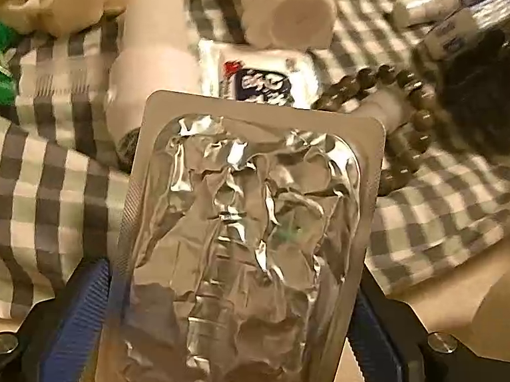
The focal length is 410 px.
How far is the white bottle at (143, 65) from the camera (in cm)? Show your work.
Physical span ≈ 3.8 cm
Endpoints: (113, 62), (200, 71)
Span in the image = √((200 − 113)² + (71 − 62)²) = 87 px
Distance from the camera = focal length × physical span / span in the image = 410 × 3.8 / 87 = 17.9 cm
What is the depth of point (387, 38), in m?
0.247
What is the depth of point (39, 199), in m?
0.147
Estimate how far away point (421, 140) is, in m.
0.196
